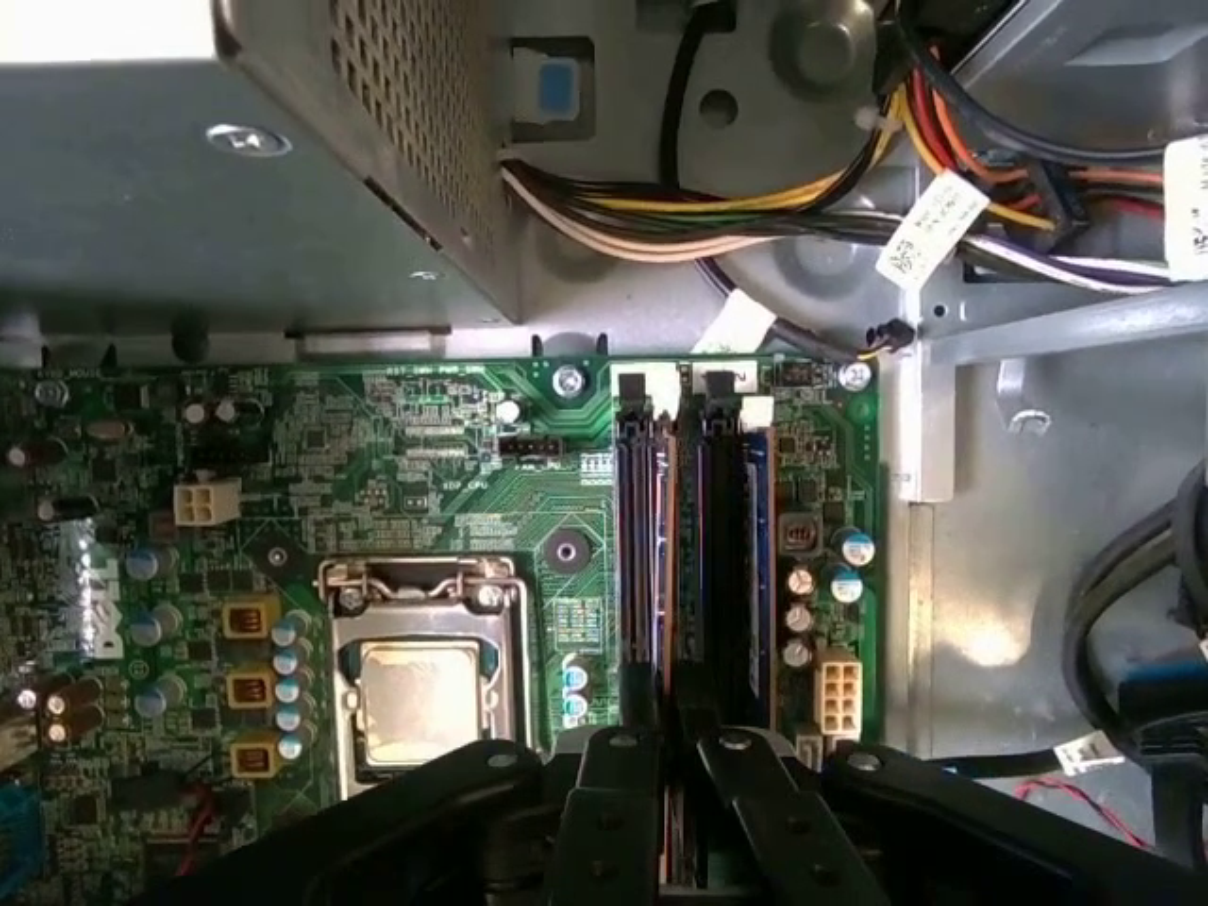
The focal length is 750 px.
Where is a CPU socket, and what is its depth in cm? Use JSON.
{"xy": [429, 631], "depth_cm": 19.0}
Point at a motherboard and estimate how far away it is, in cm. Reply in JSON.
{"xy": [291, 580], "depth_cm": 19.3}
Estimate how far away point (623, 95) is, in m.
0.19
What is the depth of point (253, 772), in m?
0.19
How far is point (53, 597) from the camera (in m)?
0.19
